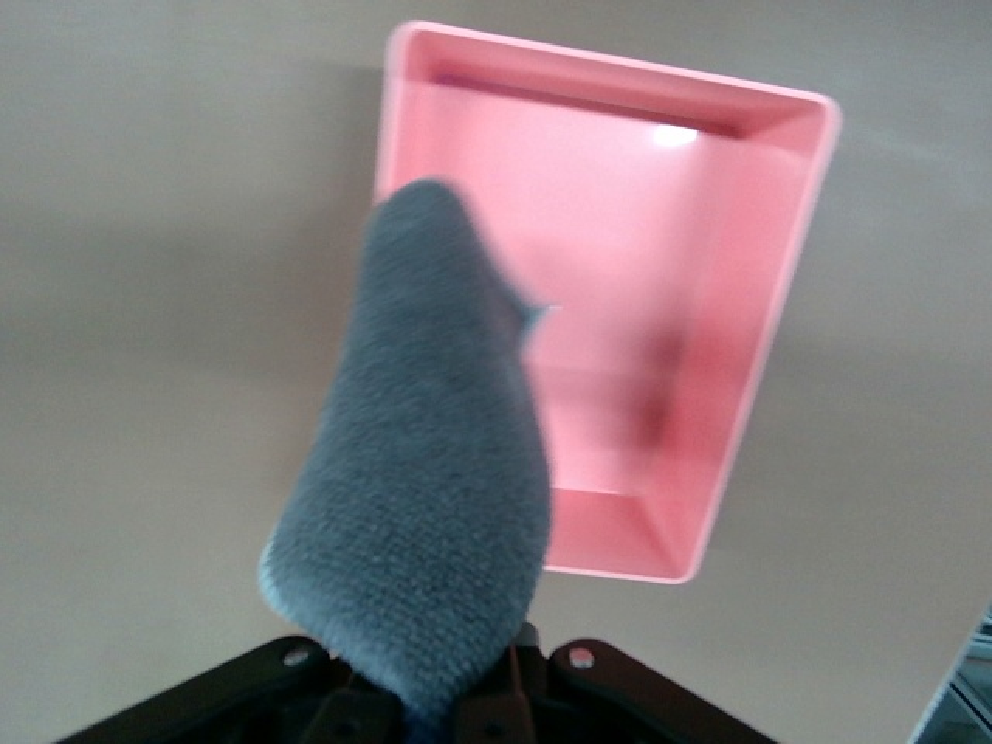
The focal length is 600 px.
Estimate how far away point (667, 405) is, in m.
0.49
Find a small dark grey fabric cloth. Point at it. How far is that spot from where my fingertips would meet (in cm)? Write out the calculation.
Where the fingertips would meet: at (460, 592), depth ≈ 16.4 cm
Small dark grey fabric cloth: at (405, 557), depth ≈ 11.2 cm
Ahead = object depth - fingertip depth = 11.2 - 16.4 = -5.2 cm
Right of the fingertips ≈ -0.7 cm
Down from the fingertips ≈ -2.5 cm
Straight-line distance = √(ahead² + right² + down²) = √((-5.2)² + (-0.7)² + (-2.5)²) = 5.8 cm
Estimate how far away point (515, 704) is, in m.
0.09
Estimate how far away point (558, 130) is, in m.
0.42
